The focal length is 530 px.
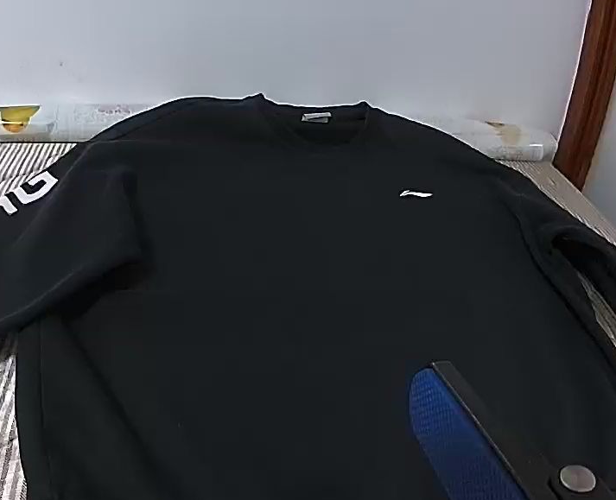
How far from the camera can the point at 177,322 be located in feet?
1.289

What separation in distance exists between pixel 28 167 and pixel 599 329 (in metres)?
0.635

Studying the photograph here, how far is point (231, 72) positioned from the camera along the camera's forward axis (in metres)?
0.666

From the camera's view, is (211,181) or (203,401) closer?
(203,401)

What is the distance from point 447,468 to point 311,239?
1.361ft

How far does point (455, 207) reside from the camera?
603mm

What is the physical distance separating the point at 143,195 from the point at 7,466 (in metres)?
0.316

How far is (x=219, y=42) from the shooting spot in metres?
0.639

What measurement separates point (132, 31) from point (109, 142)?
165mm

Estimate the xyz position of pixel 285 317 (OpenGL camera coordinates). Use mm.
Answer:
(-17, -53, -419)

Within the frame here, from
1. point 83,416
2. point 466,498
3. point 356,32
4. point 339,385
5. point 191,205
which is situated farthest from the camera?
point 356,32

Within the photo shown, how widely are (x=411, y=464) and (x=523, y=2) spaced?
67.9 cm

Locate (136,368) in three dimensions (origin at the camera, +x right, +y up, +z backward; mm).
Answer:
(-116, -84, -348)

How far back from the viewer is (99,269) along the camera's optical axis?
0.391 metres

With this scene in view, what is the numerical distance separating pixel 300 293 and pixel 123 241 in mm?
155

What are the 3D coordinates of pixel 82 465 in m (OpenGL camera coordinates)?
(-0.126, -0.130, -0.273)

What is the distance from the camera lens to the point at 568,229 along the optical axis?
1.614ft

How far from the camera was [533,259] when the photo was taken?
531 millimetres

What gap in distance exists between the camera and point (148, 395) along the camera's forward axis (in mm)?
330

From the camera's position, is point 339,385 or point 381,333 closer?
point 339,385

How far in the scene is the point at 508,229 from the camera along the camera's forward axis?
0.577m

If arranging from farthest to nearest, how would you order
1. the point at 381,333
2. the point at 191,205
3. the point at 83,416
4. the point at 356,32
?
the point at 356,32
the point at 191,205
the point at 381,333
the point at 83,416

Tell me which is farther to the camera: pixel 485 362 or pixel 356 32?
pixel 356 32
